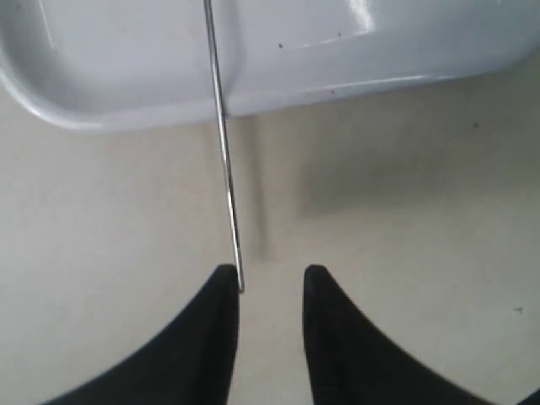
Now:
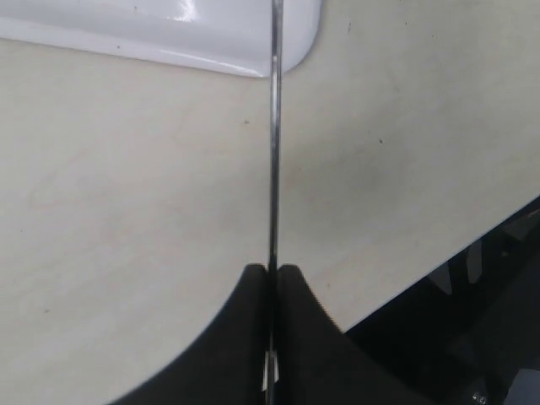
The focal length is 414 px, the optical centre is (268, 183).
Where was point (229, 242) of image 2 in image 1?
[467, 263]
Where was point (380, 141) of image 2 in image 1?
out of view
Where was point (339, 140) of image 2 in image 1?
out of view
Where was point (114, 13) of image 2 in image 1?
[320, 53]
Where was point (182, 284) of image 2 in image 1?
[421, 311]
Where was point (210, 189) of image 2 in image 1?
[440, 211]
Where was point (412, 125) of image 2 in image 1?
out of view
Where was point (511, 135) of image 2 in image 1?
out of view
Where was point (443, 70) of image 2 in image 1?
out of view
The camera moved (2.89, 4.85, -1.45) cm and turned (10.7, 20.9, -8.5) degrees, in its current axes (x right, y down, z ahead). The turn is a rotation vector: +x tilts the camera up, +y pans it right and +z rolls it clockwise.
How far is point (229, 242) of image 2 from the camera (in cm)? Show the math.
In image 1: (467, 263)
Lens distortion: small
With the camera's turn undone = (467, 263) rotated by (-10.7, -20.9, 8.5) degrees = (290, 353)
Shift in y = 353 − 242 = 111 px
Pixels from centre = 353 − 183 = 170 px
Depth = (focal length × move down − pixels from centre × move ahead) / shift = (414 × 4.85 − 170 × (-1.45)) / 111 = (2007.9 − (-246.5)) / 111 = 2254.4 / 111 = 20.3 cm
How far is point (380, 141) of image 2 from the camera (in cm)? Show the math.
In image 1: out of view, so can't triangulate
Estimated depth ≈ 24.4 cm
